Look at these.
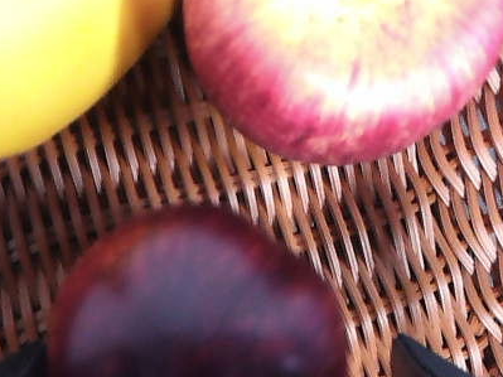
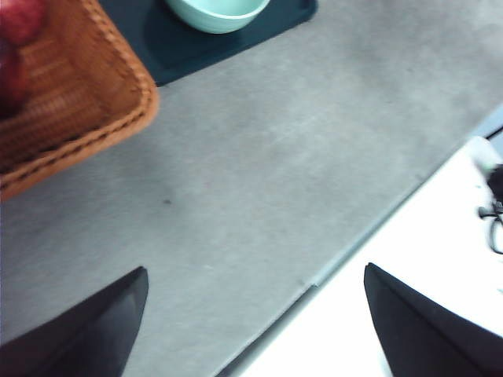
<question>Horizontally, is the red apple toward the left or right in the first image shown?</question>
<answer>Right</answer>
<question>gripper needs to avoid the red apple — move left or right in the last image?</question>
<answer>Right</answer>
